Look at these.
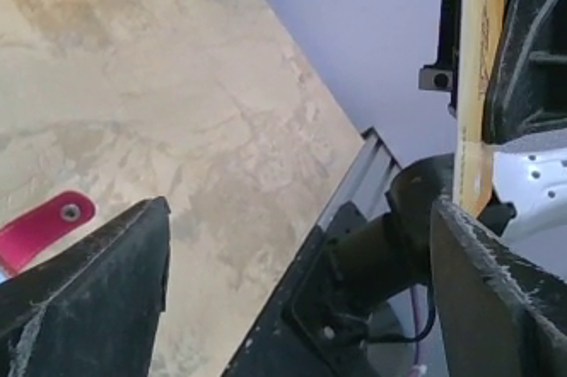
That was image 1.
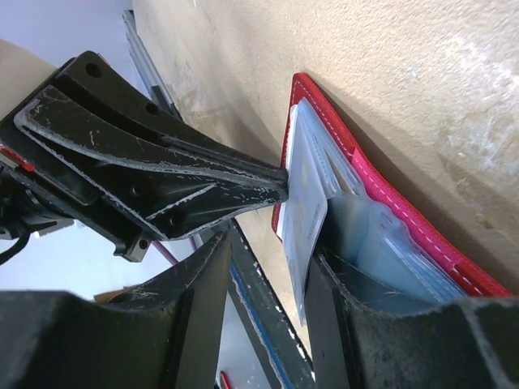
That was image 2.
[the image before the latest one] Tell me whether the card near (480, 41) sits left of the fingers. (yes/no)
No.
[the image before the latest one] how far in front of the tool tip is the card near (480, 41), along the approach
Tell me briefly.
Roughly 6.0 centimeters.
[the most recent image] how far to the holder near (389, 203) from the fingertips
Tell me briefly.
Roughly 6.5 centimeters.
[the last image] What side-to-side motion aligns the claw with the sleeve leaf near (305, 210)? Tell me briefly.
Estimate: 1.8 centimeters to the right.
